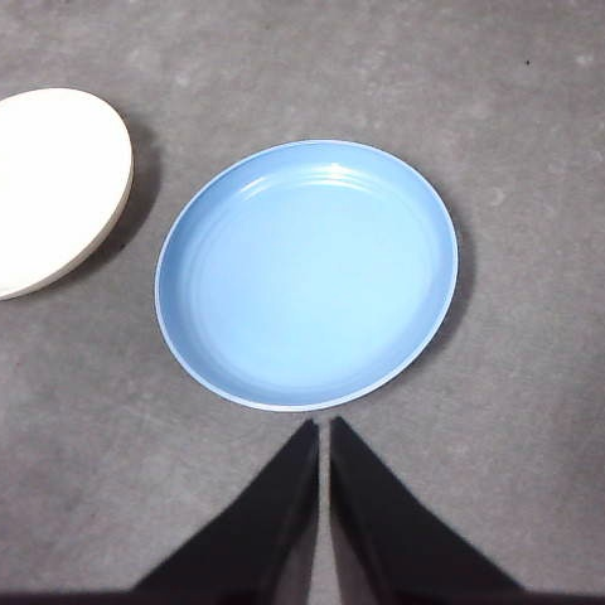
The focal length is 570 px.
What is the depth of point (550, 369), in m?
0.338
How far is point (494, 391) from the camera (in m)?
0.338
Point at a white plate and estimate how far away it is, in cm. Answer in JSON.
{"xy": [17, 192], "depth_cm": 45.5}
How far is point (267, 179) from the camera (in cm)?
42.2
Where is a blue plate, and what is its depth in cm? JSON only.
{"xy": [306, 274], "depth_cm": 39.1}
